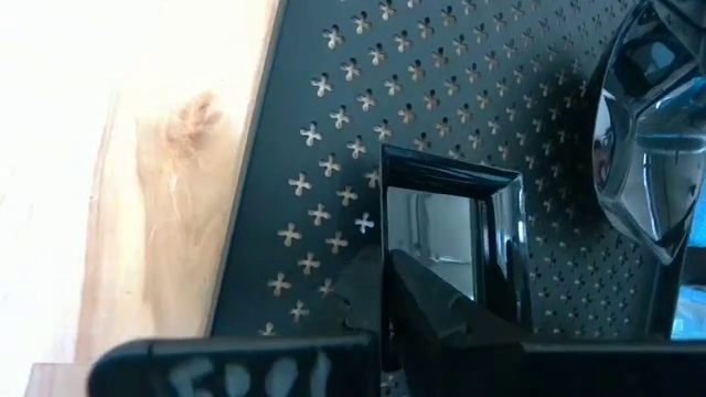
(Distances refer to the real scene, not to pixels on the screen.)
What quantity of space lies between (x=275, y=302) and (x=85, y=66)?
0.262 ft

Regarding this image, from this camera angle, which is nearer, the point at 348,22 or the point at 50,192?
the point at 50,192

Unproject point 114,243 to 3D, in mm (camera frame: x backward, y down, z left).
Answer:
(-92, 11, 63)

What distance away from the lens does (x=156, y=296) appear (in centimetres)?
9.7

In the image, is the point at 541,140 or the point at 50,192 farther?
the point at 541,140

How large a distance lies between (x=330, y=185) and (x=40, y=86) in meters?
0.08

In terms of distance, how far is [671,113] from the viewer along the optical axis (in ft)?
0.50

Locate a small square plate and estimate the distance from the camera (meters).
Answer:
[448, 225], 0.133 meters

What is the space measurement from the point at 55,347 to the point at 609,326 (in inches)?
9.12

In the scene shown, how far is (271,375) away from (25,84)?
9.4 cm

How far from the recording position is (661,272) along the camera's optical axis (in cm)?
20.2

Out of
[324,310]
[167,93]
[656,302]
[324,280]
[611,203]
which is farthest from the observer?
[656,302]

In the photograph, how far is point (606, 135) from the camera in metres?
0.14

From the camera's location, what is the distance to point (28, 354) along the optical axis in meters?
0.09

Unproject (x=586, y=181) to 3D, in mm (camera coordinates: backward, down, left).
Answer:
(-169, -10, -110)

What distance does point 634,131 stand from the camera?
0.497 ft

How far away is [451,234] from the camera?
0.13 m

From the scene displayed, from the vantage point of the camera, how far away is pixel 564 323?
0.17 m
